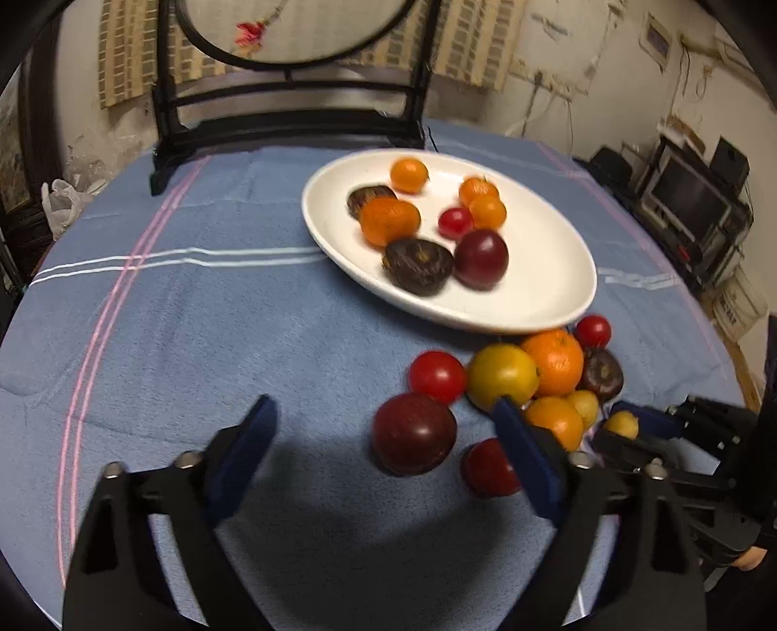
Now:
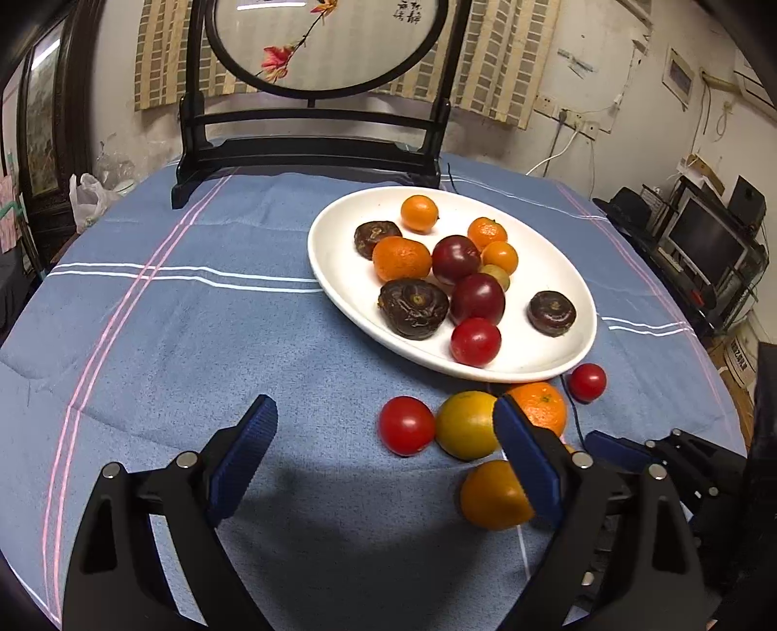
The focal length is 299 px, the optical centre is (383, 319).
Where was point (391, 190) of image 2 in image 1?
[378, 155]
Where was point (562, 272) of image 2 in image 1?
[556, 227]
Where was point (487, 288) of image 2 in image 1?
[490, 242]
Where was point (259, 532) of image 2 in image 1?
[292, 518]
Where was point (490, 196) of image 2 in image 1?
[473, 157]
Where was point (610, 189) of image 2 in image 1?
[589, 148]
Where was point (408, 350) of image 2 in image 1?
[423, 308]
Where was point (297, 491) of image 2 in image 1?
[326, 468]
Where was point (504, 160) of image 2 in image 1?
[480, 123]
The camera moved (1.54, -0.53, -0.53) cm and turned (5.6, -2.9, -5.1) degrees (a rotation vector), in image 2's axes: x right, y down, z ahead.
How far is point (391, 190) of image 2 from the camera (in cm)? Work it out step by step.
Match in image 1: (378, 155)
Lens distortion: too large to triangulate
Estimated depth: about 30.7 cm
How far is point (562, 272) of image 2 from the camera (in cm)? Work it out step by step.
Match in image 1: (556, 227)
Lens distortion: too large to triangulate
Estimated depth: about 26.8 cm
